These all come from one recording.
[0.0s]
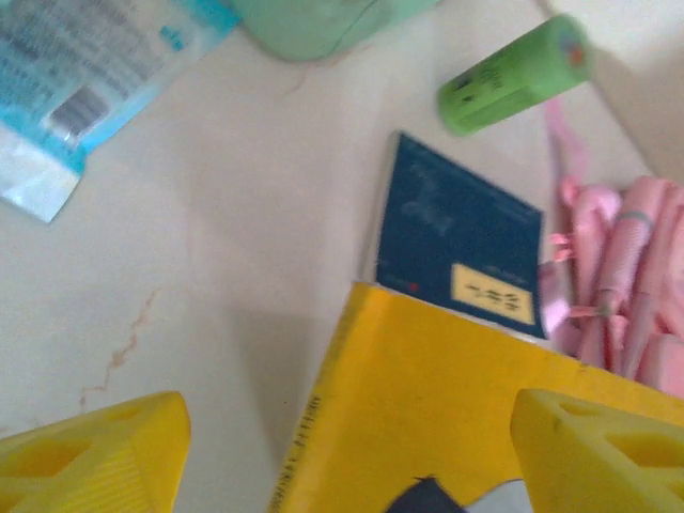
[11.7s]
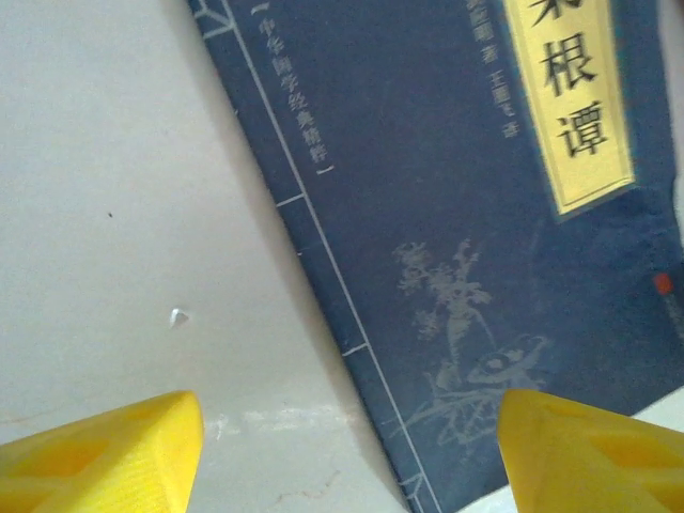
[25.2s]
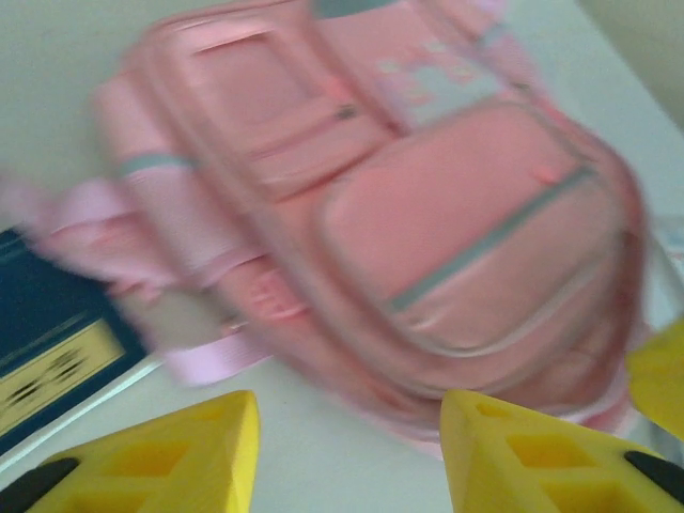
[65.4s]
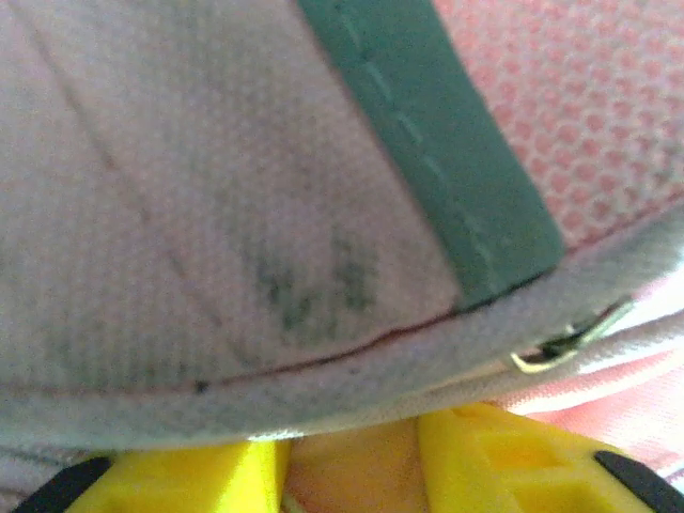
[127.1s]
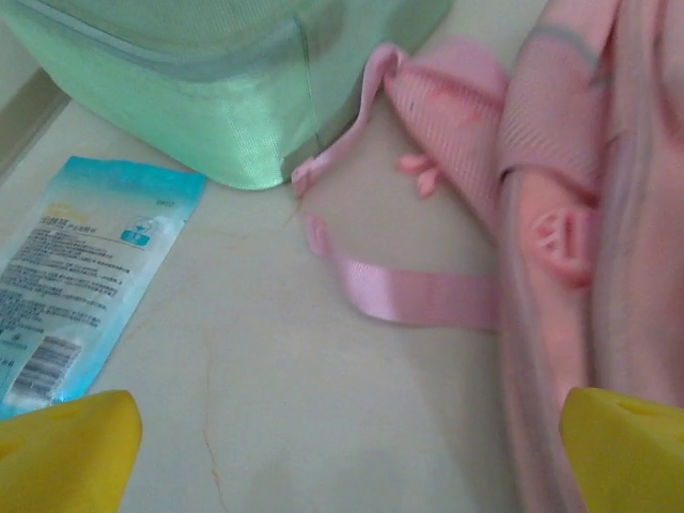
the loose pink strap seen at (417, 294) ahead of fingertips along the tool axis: 10.8 cm
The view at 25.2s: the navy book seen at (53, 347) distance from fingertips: 22.6 cm
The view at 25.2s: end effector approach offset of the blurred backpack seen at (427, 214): 20.8 cm
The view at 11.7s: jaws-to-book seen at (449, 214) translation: 3.1 cm right, 2.5 cm up, 5.6 cm forward
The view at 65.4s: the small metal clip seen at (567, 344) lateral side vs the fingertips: Right
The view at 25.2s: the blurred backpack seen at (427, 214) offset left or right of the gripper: 5.5 cm right
